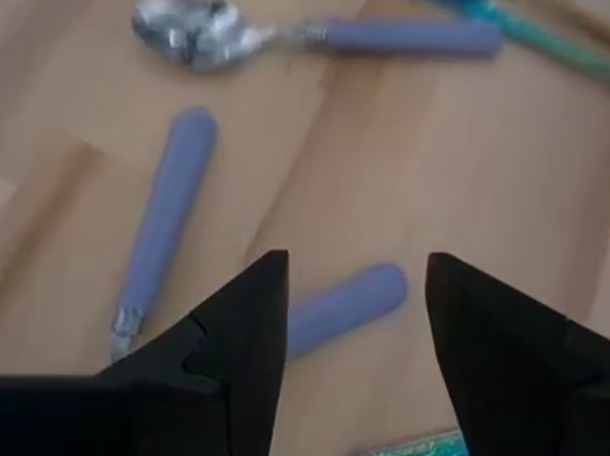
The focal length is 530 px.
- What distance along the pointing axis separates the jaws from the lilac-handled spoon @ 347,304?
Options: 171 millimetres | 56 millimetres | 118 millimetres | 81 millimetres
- 81 millimetres
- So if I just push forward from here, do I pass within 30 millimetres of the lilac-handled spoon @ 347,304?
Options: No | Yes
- No
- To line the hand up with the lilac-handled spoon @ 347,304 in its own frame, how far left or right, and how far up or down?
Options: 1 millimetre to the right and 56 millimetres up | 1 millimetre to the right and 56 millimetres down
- 1 millimetre to the right and 56 millimetres down
